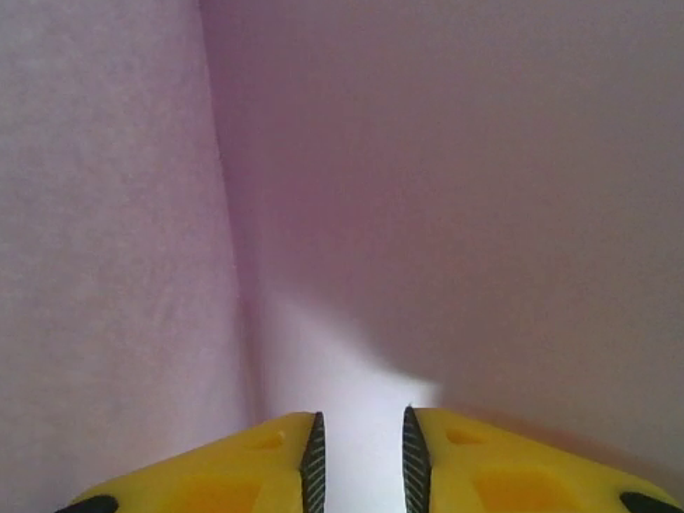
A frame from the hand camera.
**Question:** Relative to the camera, is the point at (393,262) nearer than the point at (559,63)? Yes or no?
**Answer:** no

**Question:** Range to the point at (237,473)? No need to be exact.
**Answer:** 7 cm

**Question:** From the camera's point of view, is the point at (474,373) more than 5.7 cm away? Yes or no?
**Answer:** yes

**Question:** What is the distance between the camera and the point at (576,502)? No need to be exact.
**Answer:** 6 cm

**Question:** Camera-to-point at (210,32) range? No need to be exact.
**Answer:** 9 cm

**Question:** In three-dimensional space, how far apart are the point at (474,373) and the point at (210,32)? No need to be exact.
**Answer:** 7 cm

**Question:** What is the direct line distance between the point at (576,502) and the point at (559,63)? No need to be exact.
**Answer:** 5 cm

